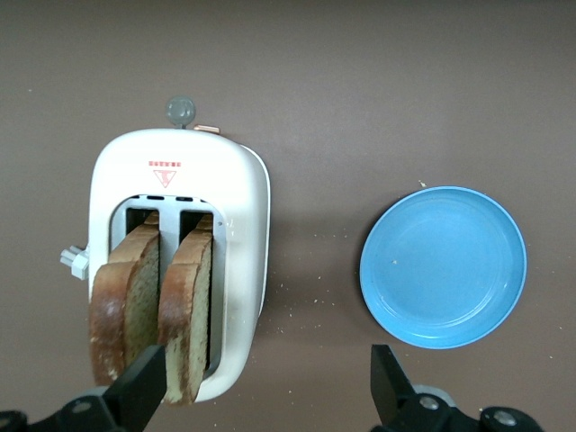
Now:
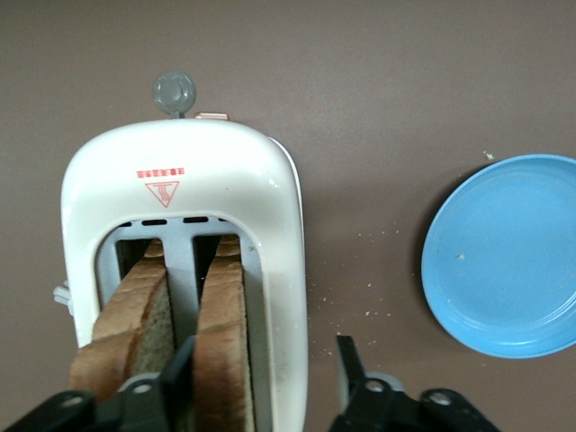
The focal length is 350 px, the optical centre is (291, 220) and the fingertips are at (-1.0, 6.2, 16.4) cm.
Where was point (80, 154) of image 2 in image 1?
[109, 146]
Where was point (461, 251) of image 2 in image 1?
[394, 257]
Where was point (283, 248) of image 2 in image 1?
[243, 226]
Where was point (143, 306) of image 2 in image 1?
[142, 248]
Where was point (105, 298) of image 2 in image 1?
[113, 247]
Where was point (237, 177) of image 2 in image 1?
[217, 174]
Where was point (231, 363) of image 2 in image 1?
[187, 282]
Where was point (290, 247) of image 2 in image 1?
[248, 227]
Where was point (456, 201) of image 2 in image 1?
[393, 216]
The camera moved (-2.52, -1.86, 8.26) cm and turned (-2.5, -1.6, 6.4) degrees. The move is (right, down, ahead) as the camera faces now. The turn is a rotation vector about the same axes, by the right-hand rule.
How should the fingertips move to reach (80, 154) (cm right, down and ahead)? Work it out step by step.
In image 1: (109, 146)
Lens distortion: small
Corrected for the turn = (109, 146) rotated by (2.5, 1.6, -6.4) degrees = (112, 151)
Shift in x = 112 - 80 = 32 px
Pixels from centre = 112 - 291 = -179 px
Depth = (focal length * move right - pixels from centre * move ahead) / shift = (350 * (-2.52) - (-179) * 8.26) / 32 = (-882 - (-1478.54)) / 32 = 596.54 / 32 = 18.6 cm
Right of the camera = (x - centre x) * depth / focal length = (80 - 291) * 18.6 / 350 = -11.2 cm
Down from the camera = (y - centre y) * depth / focal length = (154 - 220) * 18.6 / 350 = -3.5 cm
Offset = (right, down, depth) - fingertips = (-11.2, -3.5, 18.6) - (-1.0, 6.2, 16.4) = (-10.2, -9.7, 2.2) cm
Is that point where the fingertips would close? no
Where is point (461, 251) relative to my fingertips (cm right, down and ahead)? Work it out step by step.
In image 1: (394, 257)
Lens distortion: small
Corrected for the turn = (394, 257) rotated by (2.5, 1.6, -6.4) degrees = (407, 230)
Shift in x = 407 - 461 = -54 px
Pixels from centre = 407 - 291 = 116 px
Depth = (focal length * move right - pixels from centre * move ahead) / shift = (350 * (-2.52) - 116 * 8.26) / (-54) = (-882 - 958.16) / (-54) = -1840.16 / (-54) = 34.1 cm
Right of the camera: about 16.7 cm
Down from the camera: about 3.1 cm
Offset = (right, down, depth) - fingertips = (16.7, 3.1, 34.1) - (-1.0, 6.2, 16.4) = (17.7, -3.1, 17.7) cm
Is that point where the fingertips would close? no
